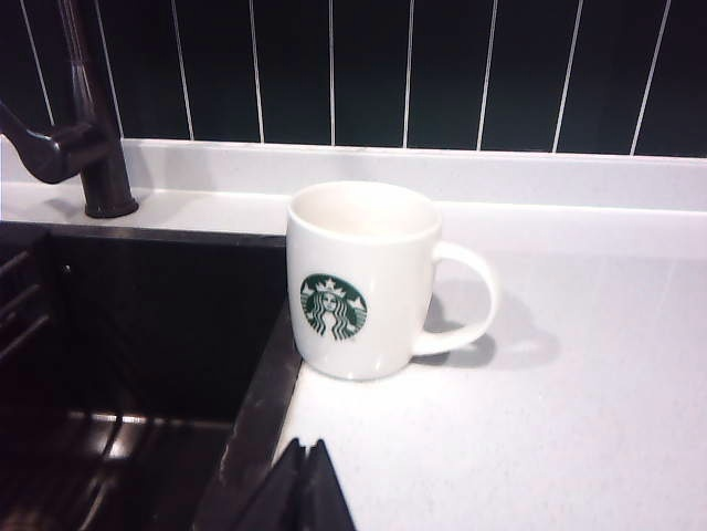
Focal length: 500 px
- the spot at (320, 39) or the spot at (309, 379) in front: the spot at (309, 379)
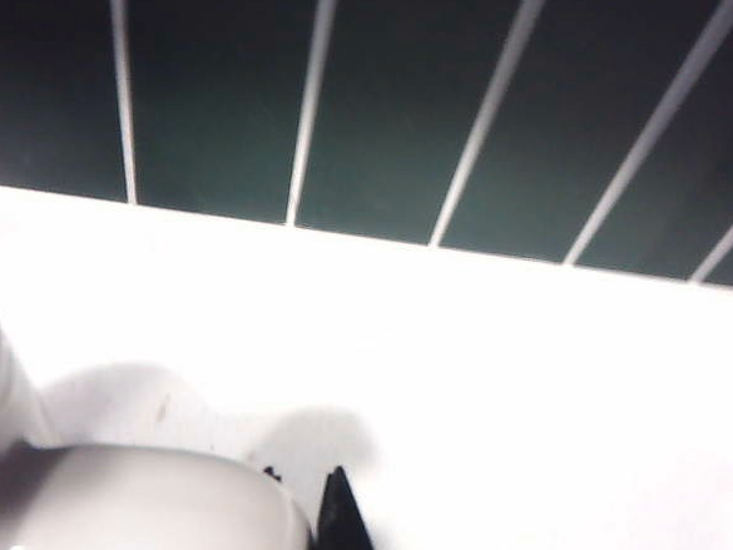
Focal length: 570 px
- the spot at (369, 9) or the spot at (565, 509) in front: the spot at (369, 9)
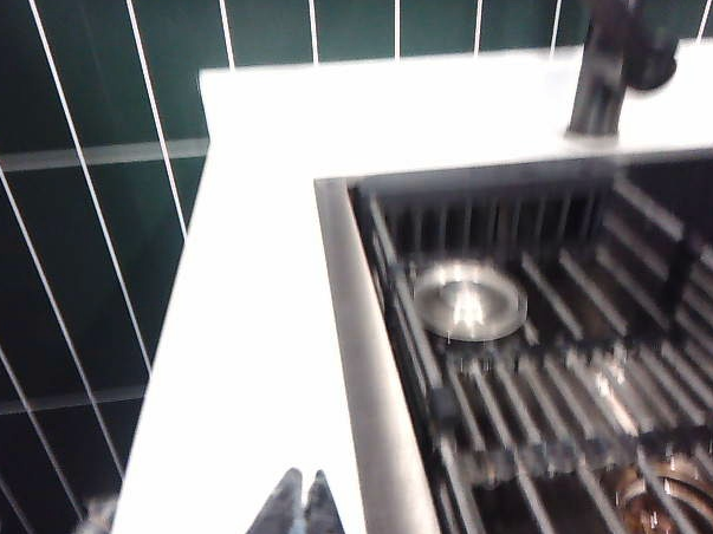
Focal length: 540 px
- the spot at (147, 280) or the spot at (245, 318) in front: the spot at (245, 318)
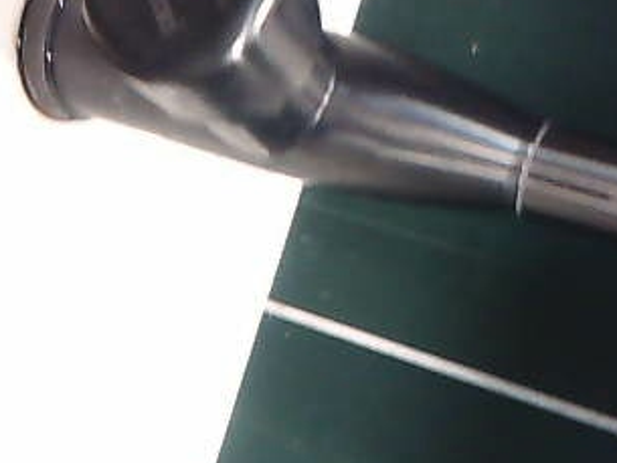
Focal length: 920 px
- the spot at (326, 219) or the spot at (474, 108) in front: the spot at (474, 108)
